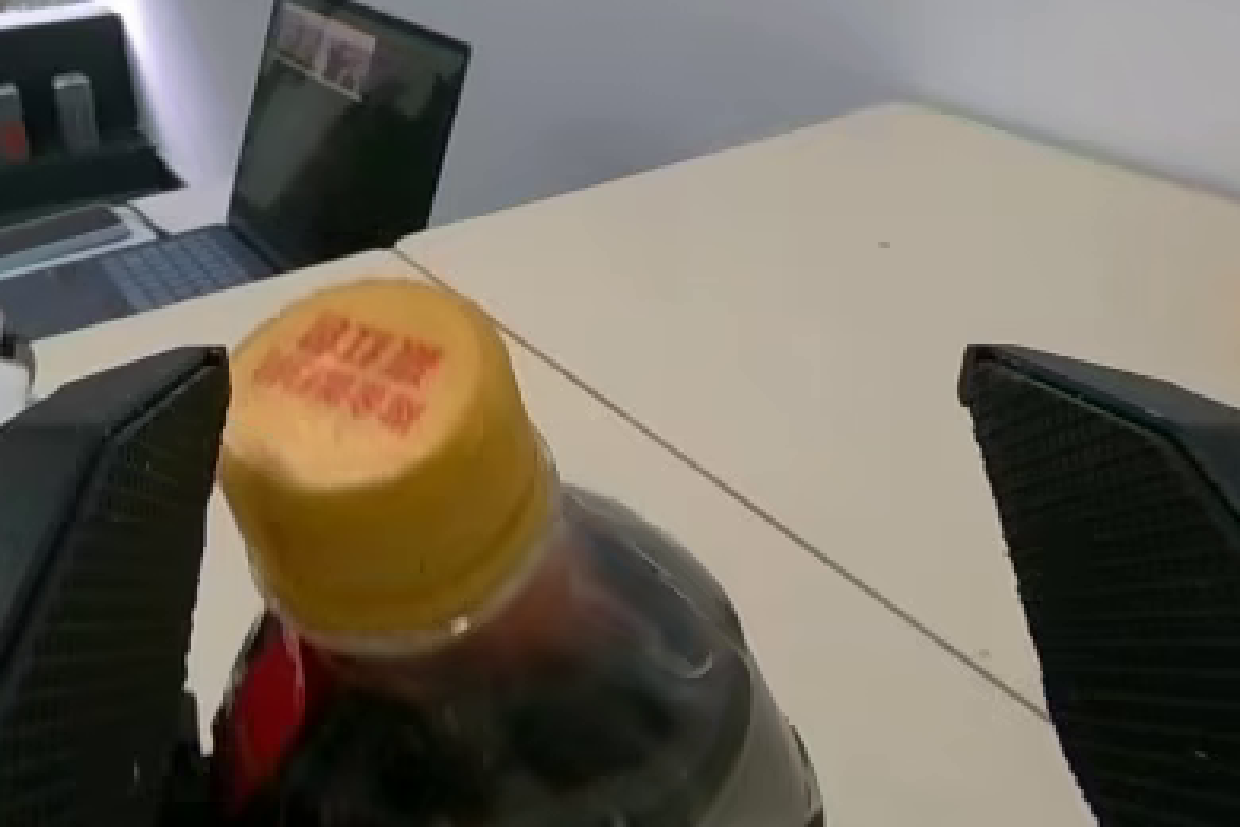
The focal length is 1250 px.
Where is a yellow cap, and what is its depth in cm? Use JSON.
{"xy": [389, 491], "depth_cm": 8.7}
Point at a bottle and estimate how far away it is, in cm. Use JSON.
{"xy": [516, 774], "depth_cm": 9.7}
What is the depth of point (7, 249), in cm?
94.0
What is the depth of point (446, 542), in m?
0.089
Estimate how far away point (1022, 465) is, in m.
0.094
